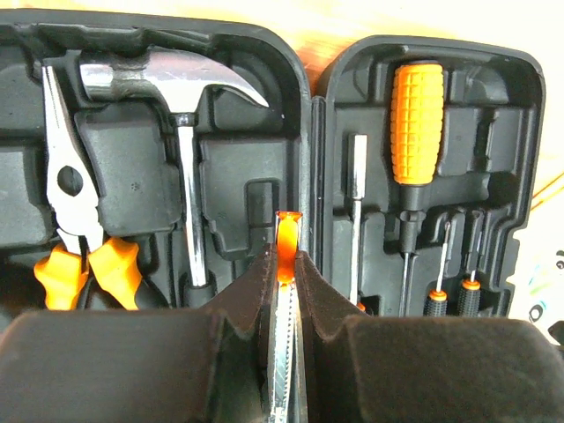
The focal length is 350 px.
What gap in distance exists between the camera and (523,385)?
3.0 centimetres

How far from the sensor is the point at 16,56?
133 mm

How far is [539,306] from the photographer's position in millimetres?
294

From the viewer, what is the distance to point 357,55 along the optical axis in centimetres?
16.1

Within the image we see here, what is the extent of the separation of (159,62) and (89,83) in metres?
0.028

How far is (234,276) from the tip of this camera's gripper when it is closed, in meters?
0.049

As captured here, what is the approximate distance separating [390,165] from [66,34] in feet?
0.527

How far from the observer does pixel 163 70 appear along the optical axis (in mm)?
136

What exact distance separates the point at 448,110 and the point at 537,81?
0.059 m

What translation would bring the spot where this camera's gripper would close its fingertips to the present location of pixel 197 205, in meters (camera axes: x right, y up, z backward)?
(-0.040, 0.023, -0.008)

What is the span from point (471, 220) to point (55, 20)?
0.231 metres

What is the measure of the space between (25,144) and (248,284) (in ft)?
0.339

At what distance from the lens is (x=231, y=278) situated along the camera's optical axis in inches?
7.25

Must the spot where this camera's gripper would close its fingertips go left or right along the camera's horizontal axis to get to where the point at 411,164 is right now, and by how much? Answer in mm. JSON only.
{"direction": "right", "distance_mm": 68}

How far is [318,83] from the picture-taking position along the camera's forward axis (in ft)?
0.562

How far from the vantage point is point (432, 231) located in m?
0.216

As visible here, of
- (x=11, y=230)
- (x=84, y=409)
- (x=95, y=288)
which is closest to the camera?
(x=84, y=409)

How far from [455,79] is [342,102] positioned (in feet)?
0.246

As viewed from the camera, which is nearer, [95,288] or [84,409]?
[84,409]

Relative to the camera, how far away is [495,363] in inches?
1.21

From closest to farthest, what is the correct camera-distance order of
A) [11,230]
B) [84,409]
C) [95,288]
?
[84,409]
[11,230]
[95,288]

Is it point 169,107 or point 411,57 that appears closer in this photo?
point 169,107

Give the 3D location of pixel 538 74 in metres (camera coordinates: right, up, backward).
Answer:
(0.143, 0.079, -0.193)

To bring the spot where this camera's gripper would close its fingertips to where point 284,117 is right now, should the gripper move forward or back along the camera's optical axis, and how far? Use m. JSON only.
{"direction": "forward", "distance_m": 0.019}

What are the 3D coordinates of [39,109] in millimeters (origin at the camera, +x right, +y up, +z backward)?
(-104, 44, -142)

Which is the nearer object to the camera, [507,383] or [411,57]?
[507,383]

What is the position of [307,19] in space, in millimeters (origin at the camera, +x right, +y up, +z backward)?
(11, 100, -175)
